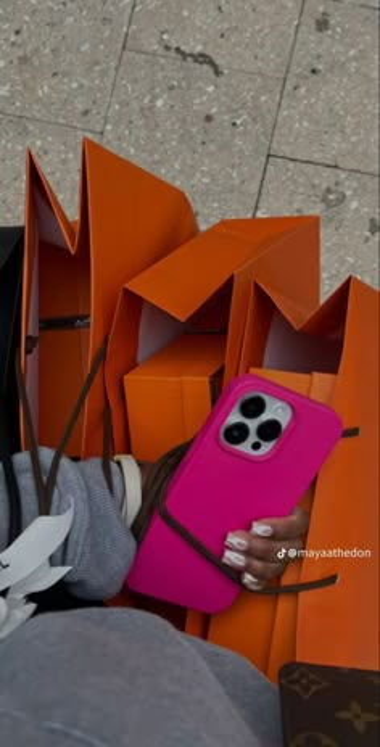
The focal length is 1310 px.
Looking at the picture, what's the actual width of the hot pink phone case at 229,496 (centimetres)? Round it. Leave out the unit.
8

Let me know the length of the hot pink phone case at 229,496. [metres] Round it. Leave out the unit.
0.17

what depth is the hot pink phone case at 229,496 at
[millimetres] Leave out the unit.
864

